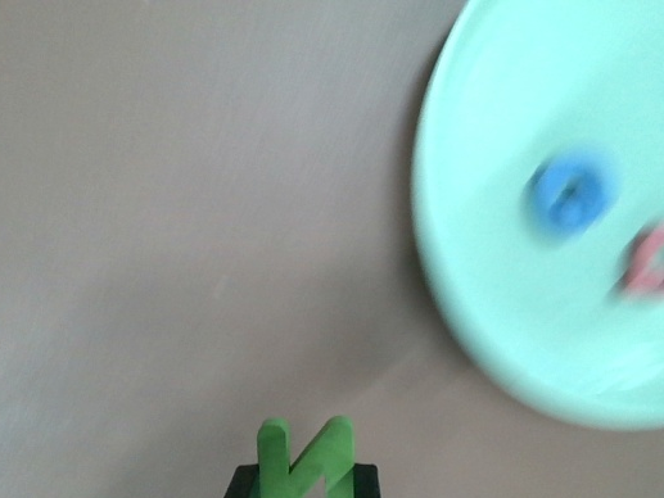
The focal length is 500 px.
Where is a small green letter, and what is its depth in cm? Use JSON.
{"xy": [328, 458], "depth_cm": 15.1}
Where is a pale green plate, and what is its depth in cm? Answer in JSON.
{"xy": [538, 80], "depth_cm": 19.2}
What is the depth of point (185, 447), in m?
0.211
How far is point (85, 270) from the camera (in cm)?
19.3
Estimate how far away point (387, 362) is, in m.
0.211
